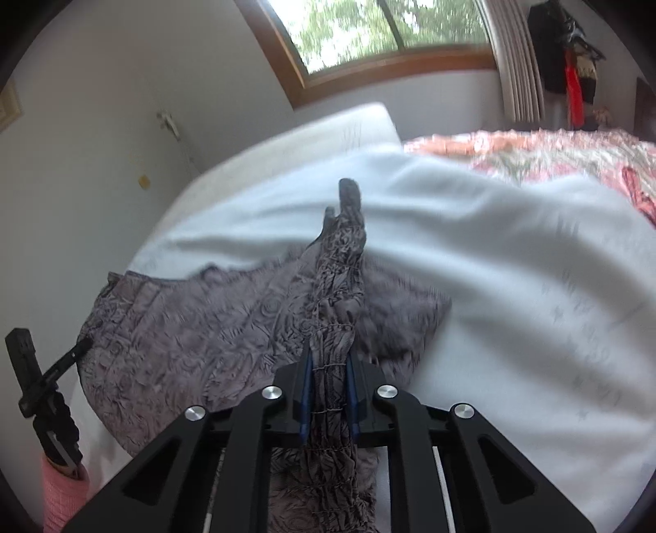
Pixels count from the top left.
### Camera-to-spot at (179,267) range?
18.7 inches.

### Tell me the distance from the viewpoint to the spot at (476,385).
5.6 inches.

### The spot at (168,202) or the spot at (377,490): which one is nearer the camera?
The spot at (377,490).

### How far into the scene is the spot at (495,266), counting from the camera?
7.6 inches.

### Are the camera and the spot at (233,122) less than 23 inches apart? Write 1 for yes and 0 for no.
0

### Let me know the depth of the spot at (365,88).
49.0 inches.

